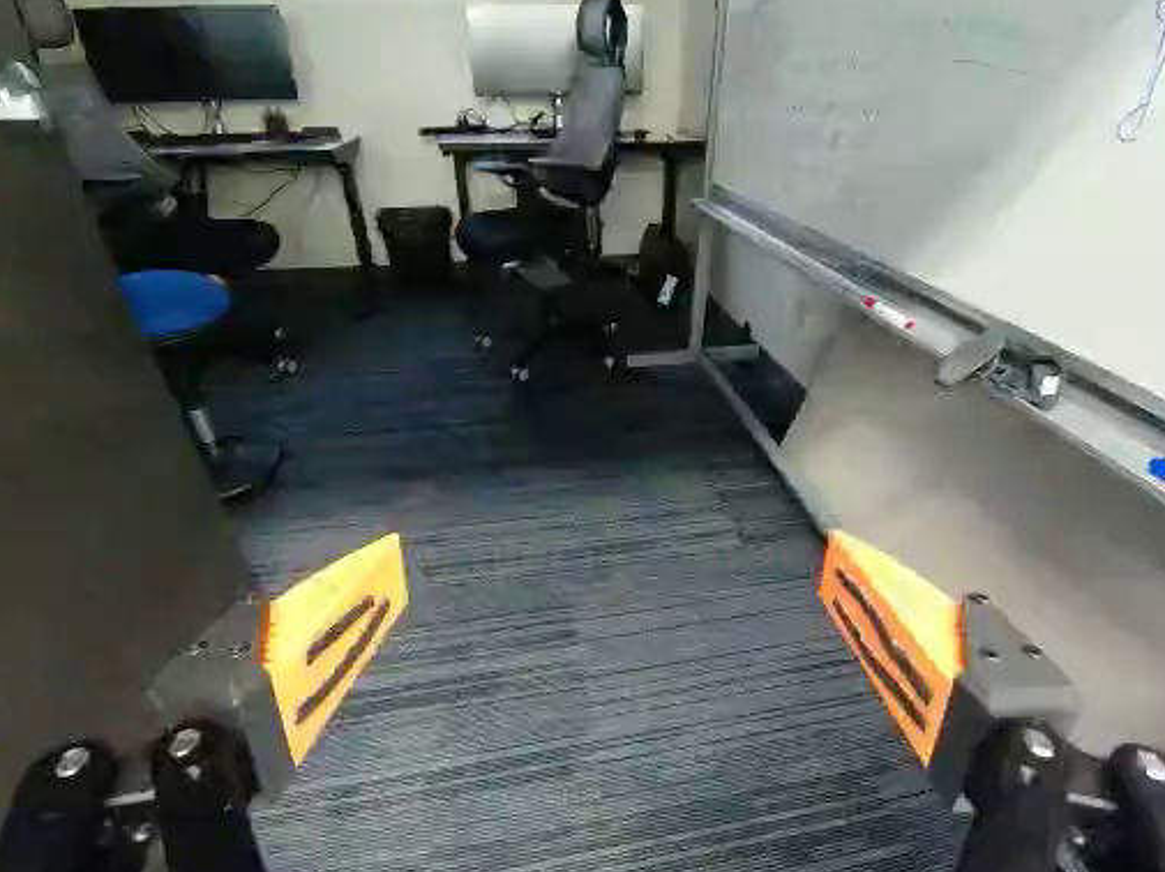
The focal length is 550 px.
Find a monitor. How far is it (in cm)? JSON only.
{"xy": [151, 54], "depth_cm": 229.0}
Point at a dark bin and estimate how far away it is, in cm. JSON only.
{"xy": [416, 234], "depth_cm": 283.3}
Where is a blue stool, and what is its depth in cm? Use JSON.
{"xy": [176, 303], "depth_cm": 126.1}
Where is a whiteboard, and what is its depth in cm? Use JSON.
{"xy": [995, 54], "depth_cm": 75.3}
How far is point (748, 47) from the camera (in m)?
1.47
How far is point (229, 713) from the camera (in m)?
0.11
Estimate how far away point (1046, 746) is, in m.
0.10
